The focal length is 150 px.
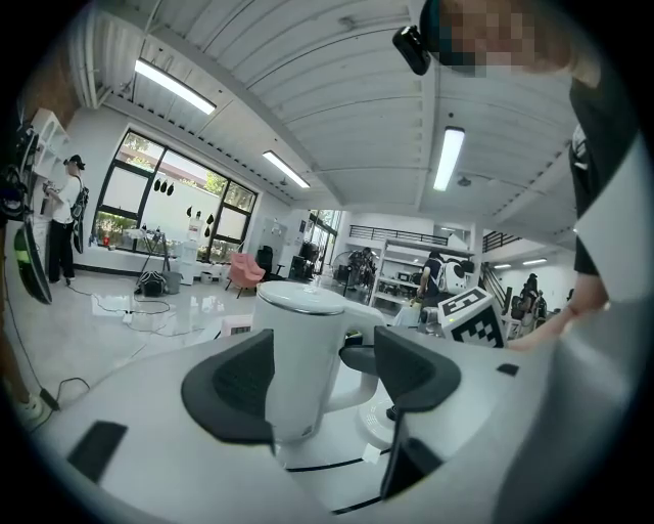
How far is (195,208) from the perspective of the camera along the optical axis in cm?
266.0

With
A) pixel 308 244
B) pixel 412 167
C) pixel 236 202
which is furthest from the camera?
pixel 308 244

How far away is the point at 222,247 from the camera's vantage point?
341.1 centimetres

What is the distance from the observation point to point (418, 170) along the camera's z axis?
1970 mm

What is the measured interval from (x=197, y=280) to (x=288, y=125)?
340.3 cm

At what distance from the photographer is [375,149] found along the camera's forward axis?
6.360 feet

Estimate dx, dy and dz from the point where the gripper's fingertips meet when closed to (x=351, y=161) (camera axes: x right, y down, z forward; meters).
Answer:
(0.431, -1.687, 2.242)

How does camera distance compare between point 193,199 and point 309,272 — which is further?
point 309,272

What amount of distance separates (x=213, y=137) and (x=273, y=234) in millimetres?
2583

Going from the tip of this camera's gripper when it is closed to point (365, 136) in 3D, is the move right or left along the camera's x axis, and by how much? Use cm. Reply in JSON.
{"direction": "right", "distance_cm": 53.6}

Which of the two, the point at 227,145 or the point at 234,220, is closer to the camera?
the point at 227,145

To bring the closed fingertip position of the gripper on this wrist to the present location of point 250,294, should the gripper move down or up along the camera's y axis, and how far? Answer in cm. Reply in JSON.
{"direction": "down", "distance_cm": 71.8}

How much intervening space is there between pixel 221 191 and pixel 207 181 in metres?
0.39

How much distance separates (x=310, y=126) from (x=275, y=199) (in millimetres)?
2732

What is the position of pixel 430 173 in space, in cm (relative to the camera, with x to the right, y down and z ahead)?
(170.0, -135.4, 201.9)

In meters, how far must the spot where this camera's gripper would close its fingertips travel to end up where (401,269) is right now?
3.37

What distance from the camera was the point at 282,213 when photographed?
4.51 m

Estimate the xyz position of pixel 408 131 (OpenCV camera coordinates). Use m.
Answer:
(1.012, -1.536, 1.432)

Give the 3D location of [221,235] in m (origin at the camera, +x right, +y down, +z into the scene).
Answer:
(-2.521, -0.525, 3.322)

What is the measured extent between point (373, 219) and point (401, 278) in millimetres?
3508

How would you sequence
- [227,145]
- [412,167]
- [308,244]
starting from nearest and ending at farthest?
[412,167] → [227,145] → [308,244]

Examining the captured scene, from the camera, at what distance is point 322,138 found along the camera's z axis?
6.416ft

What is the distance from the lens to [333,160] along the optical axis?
95.62 inches

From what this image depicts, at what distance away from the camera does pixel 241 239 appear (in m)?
3.83

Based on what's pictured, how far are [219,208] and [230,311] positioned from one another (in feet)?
8.10

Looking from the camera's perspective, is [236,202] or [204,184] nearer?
[204,184]

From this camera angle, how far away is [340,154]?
87.74 inches
